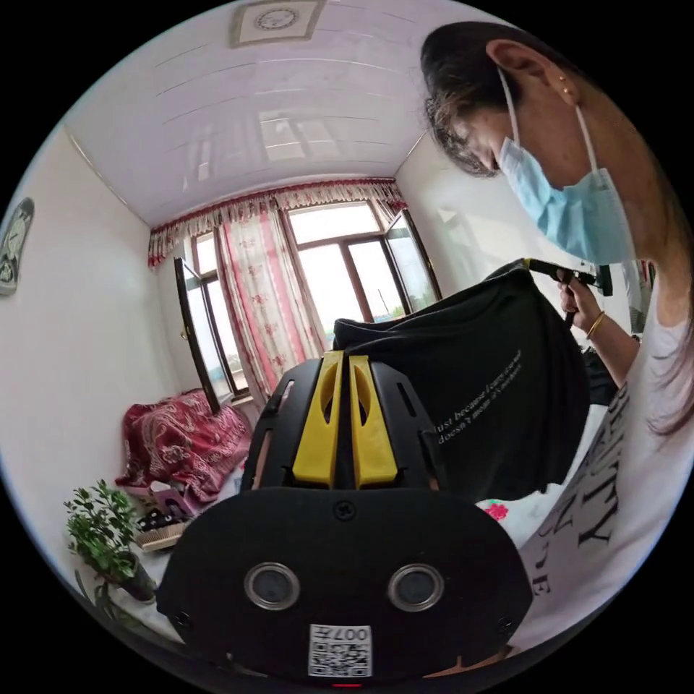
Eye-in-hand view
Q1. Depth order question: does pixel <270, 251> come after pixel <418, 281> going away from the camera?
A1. nope

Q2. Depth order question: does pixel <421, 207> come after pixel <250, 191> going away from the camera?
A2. yep

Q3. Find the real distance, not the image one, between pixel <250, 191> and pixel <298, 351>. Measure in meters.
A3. 2.02 m

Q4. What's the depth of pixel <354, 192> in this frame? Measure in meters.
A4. 2.19 m

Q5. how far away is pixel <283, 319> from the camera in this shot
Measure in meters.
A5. 2.11 m

